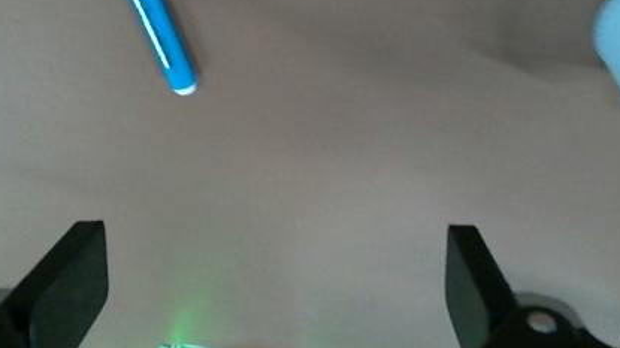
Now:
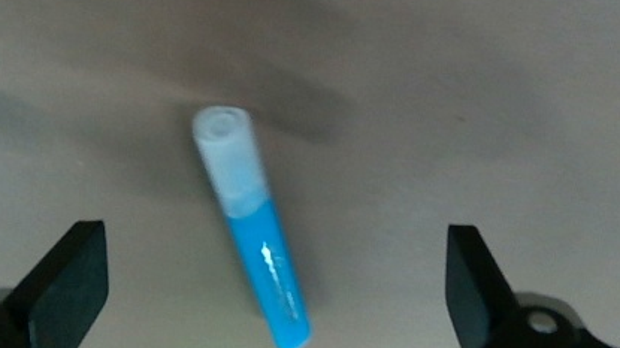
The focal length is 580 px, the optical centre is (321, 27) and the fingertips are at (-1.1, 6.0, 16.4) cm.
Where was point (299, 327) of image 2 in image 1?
[183, 71]
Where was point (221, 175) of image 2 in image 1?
out of view
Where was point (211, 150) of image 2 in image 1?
out of view
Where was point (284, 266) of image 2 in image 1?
[157, 10]
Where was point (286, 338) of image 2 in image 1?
[175, 79]
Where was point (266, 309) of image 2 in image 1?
[152, 46]
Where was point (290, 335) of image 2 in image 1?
[178, 77]
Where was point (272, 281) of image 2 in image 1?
[146, 20]
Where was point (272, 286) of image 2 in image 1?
[148, 25]
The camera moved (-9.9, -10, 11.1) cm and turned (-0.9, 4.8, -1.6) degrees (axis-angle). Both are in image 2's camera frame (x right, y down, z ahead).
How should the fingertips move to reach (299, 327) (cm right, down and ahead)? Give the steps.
In image 1: (183, 71)
Lens distortion: small
With the camera's turn undone = (183, 71) rotated by (0.9, -4.8, 1.6) degrees = (130, 58)
Shift in y = 58 - 327 = -269 px
Pixels from centre = 58 - 27 = 31 px
Depth = (focal length · move down - pixels from centre · move ahead) / shift = (580 · (-10) - 31 · 11.1) / (-269) = (-5800 - 344.1) / (-269) = -6144.1 / (-269) = 22.8 cm
Right of the camera = (x - centre x) · depth / focal length = (299 - 321) · 22.8 / 580 = -0.9 cm
Down from the camera = (y - centre y) · depth / focal length = (327 - 27) · 22.8 / 580 = 11.8 cm
Offset = (right, down, depth) - fingertips = (-0.9, 11.8, 22.8) - (-1.1, 6.0, 16.4) = (0.2, 5.8, 6.4) cm
Would the fingertips close on that exact spot? no
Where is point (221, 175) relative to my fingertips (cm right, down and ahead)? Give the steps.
In image 1: out of view, so can't triangulate
Depth by eye ≈ 17.1 cm
Right of the camera = (x - centre x) · depth / focal length = (221 - 321) · 17.1 / 580 = -2.9 cm
Down from the camera = (y - centre y) · depth / focal length = (175 - 27) · 17.1 / 580 = 4.4 cm
Offset = (right, down, depth) - fingertips = (-2.9, 4.4, 17.1) - (-1.1, 6.0, 16.4) = (-1.8, -1.6, 0.7) cm
Would the fingertips close on that exact spot? maybe
